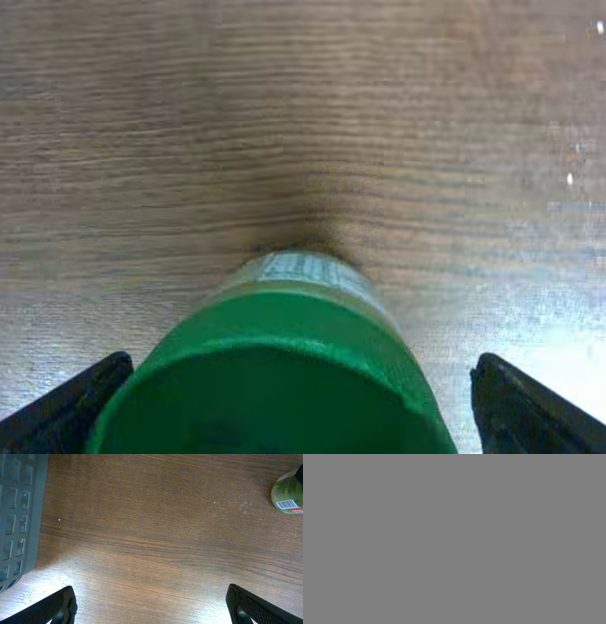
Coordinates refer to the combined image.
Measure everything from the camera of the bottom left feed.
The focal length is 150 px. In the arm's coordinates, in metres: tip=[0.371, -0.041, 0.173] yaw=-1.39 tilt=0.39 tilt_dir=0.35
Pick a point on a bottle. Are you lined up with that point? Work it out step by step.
Bottle: pixel (289, 493)
Spot straight below the gripper: (158, 551)
Error right in the image ≈ 0.179 m
Error up in the image ≈ 0.090 m
Image right, in the arm's axes = (cos(yaw), sin(yaw)) = (cos(-1.39), sin(-1.39)) = (0.180, -0.984)
Image up, in the arm's axes = (-sin(yaw), cos(yaw)) = (0.984, 0.180)
Move = error right × image right + error up × image up = 0.179 × (0.180, -0.984) + 0.090 × (0.984, 0.180) = (0.121, -0.160) m
New position = tip + move = (0.371, -0.041) + (0.121, -0.160) = (0.492, -0.201) m
Distance to move = √(0.121² + (-0.160)²) = 0.201 m
Lined up (within 0.02 m)? 0.201 ≥ 0.02, so no
